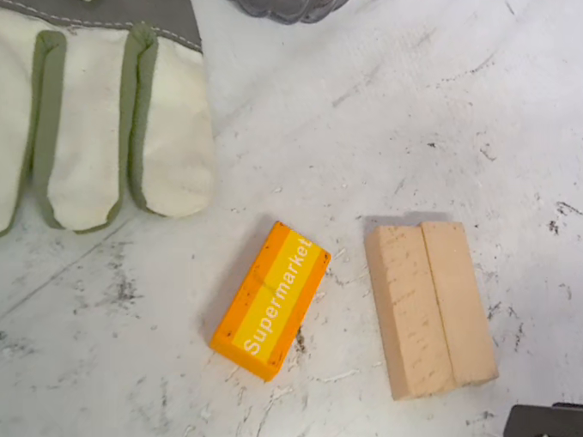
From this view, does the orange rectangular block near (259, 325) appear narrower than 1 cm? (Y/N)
N
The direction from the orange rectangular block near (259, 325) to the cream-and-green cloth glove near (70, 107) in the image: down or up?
Up
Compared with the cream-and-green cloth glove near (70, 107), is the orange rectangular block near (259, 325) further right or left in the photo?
Right
